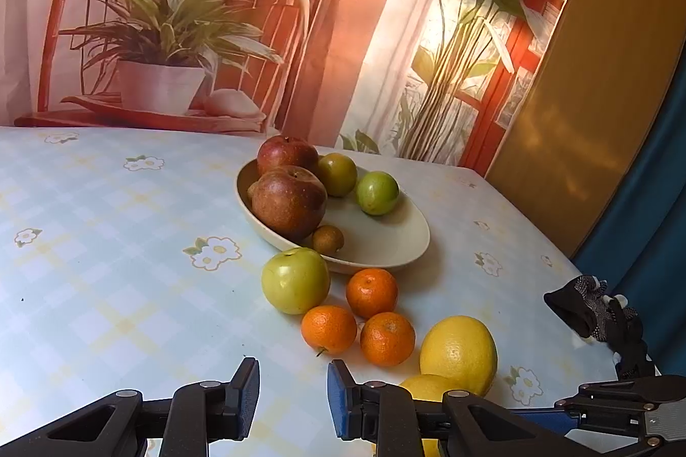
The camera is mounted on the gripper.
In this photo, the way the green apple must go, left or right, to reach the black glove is right.
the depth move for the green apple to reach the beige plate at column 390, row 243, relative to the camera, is farther
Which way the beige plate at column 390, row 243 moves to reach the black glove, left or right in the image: right.
